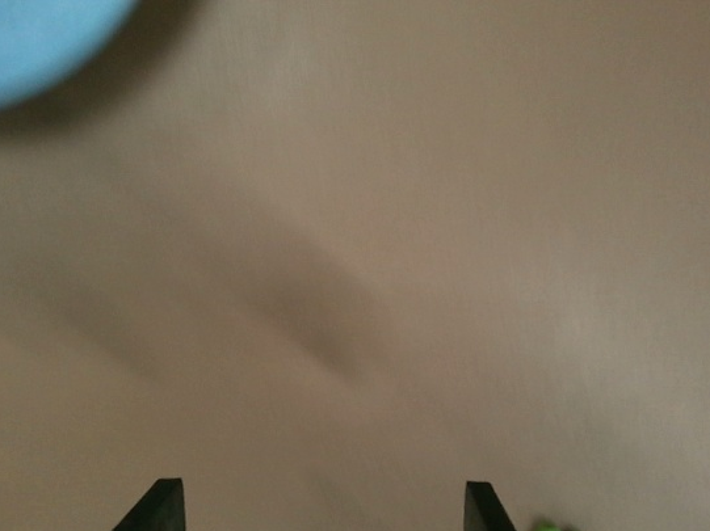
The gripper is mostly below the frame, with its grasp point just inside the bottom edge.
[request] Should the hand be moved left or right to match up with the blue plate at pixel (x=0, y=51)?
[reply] left
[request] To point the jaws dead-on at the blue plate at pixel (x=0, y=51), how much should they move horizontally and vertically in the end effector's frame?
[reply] 11.9 cm left, 15.8 cm up
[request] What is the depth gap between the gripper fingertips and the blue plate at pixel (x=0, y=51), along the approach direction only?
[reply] approximately 3.3 cm
